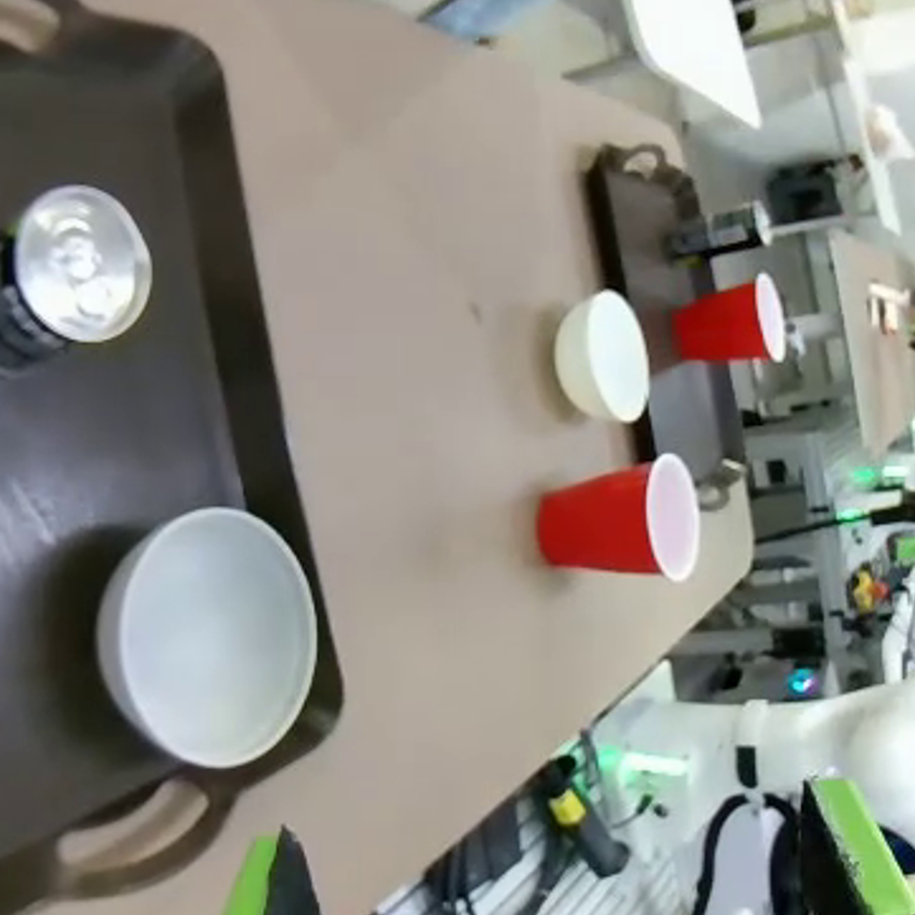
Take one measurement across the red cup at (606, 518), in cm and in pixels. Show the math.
Actual size ≈ 13.0 cm
Endpoints: (538, 518), (698, 518)
Size in the image = 698 − 538 = 160 px
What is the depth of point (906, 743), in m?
0.906
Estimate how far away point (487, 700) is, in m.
0.646
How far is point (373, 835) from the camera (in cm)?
52.5
